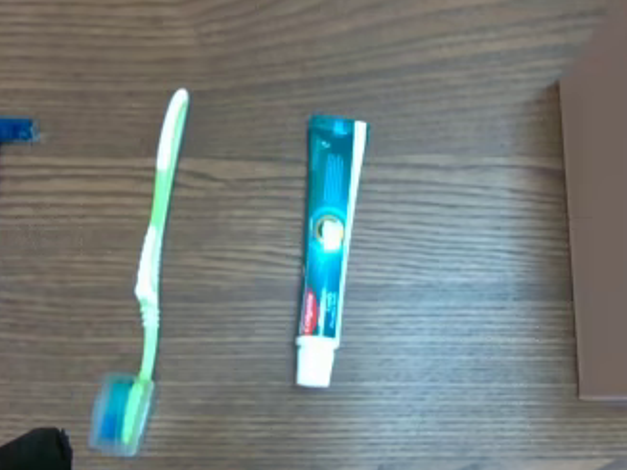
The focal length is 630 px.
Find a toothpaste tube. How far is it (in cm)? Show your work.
Location: (336, 133)
Edge pixels: (322, 385), (339, 117)
Size in pixels = √((339 - 322)² + (385 - 117)²) = 269 px
Actual size ≈ 14.4 cm
Depth = focal length × actual size / size in pixels = 630 × 14.4 / 269 = 33.7 cm
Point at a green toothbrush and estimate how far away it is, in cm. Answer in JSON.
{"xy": [123, 399], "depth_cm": 29.2}
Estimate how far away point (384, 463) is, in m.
0.306
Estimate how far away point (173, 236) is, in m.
0.326
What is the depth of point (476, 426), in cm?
31.4
